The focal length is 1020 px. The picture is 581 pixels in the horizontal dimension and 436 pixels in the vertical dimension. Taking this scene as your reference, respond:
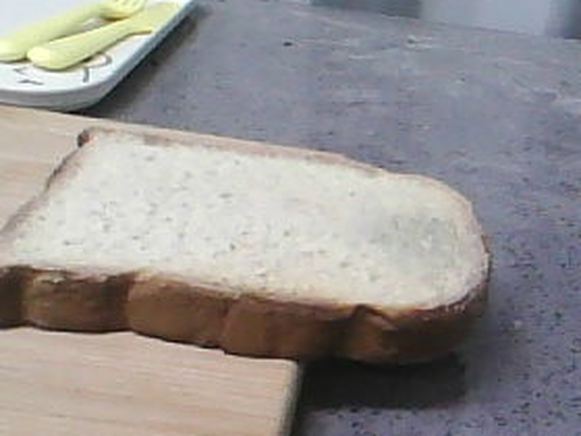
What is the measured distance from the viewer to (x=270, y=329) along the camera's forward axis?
0.876 feet

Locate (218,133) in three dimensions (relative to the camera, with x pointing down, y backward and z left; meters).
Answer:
(-0.038, -0.472, 0.033)

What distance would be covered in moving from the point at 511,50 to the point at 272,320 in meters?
0.451

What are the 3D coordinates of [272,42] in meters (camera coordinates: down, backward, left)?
(-0.106, -0.625, 0.010)

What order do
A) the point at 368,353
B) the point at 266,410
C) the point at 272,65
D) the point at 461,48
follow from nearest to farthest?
the point at 266,410
the point at 368,353
the point at 272,65
the point at 461,48

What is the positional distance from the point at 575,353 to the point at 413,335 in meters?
0.075

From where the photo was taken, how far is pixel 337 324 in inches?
10.52

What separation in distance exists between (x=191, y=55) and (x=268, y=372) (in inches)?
13.74

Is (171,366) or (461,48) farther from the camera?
(461,48)

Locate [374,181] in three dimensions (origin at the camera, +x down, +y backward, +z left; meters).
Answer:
(-0.012, -0.346, -0.029)

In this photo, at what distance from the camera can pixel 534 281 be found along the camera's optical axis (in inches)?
14.27

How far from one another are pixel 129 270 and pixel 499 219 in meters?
0.188

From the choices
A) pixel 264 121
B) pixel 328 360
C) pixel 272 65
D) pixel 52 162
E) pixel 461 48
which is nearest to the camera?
pixel 328 360

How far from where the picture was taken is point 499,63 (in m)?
0.638

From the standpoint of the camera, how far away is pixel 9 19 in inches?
23.31

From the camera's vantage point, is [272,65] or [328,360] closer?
[328,360]

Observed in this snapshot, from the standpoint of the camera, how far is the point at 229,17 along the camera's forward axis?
0.673m

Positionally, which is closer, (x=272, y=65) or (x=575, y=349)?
(x=575, y=349)

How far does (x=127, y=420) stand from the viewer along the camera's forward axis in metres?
0.240

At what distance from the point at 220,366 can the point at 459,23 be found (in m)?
0.531

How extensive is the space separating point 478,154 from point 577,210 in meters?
0.068

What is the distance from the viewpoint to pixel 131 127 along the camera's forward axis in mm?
417

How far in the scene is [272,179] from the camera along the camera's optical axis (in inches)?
13.39
